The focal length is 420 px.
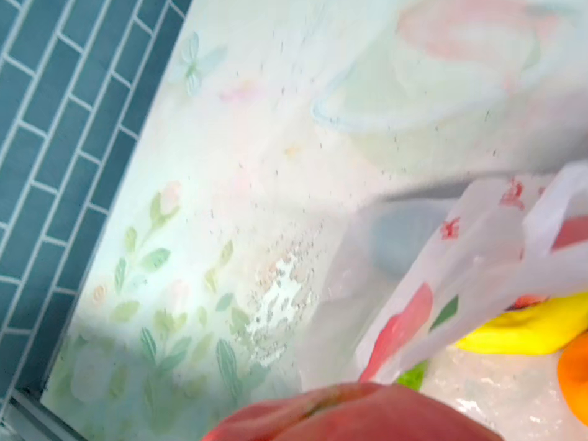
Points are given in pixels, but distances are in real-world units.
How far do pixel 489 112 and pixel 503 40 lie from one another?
2.90 inches

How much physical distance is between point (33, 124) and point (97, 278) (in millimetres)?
212

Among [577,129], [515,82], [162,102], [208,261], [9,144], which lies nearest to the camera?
[577,129]

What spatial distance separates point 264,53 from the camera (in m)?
0.57

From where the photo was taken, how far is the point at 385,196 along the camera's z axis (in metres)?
0.41

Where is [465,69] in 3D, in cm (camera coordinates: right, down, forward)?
(17.3, -14.0, 40.4)

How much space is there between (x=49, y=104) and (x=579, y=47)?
2.114ft

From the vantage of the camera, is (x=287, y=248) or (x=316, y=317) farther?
(x=287, y=248)

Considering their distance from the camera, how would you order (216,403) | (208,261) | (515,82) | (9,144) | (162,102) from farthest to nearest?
1. (162,102)
2. (9,144)
3. (208,261)
4. (216,403)
5. (515,82)

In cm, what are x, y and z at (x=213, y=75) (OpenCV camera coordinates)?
(-11.1, -19.4, 61.9)

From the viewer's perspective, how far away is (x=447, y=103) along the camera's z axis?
40.3 cm

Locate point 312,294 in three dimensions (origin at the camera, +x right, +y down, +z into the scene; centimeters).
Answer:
(2.1, 7.0, 42.5)

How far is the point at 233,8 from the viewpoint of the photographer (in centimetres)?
64.6

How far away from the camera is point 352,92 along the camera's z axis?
18.58 inches

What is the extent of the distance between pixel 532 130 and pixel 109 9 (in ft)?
2.00

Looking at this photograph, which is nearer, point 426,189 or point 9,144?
point 426,189

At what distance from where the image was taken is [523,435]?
11.31 inches

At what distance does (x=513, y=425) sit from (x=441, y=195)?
0.18 m

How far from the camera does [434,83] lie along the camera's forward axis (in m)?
0.42

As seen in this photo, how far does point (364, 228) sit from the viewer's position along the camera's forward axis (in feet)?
1.32

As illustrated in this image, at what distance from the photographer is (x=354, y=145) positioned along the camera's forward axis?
1.473 feet

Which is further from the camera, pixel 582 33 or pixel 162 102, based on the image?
pixel 162 102

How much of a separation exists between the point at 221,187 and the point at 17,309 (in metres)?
0.34
